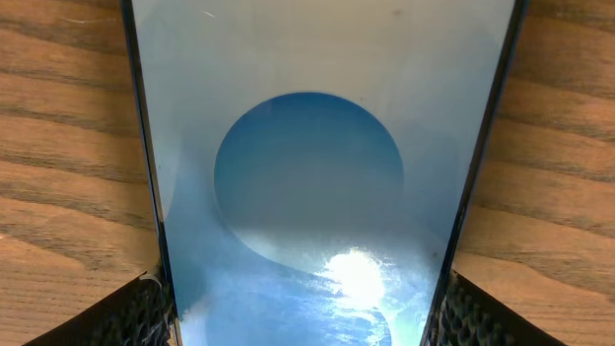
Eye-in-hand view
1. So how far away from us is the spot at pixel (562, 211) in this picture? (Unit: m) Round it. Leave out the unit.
0.09
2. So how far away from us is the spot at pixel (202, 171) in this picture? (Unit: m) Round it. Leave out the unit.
0.08
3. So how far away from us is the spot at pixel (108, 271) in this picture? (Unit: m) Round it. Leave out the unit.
0.10
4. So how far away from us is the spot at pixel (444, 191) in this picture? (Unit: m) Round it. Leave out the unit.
0.08
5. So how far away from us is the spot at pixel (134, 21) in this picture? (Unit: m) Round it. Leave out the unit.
0.07
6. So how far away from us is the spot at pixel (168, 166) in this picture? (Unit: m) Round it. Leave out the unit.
0.08
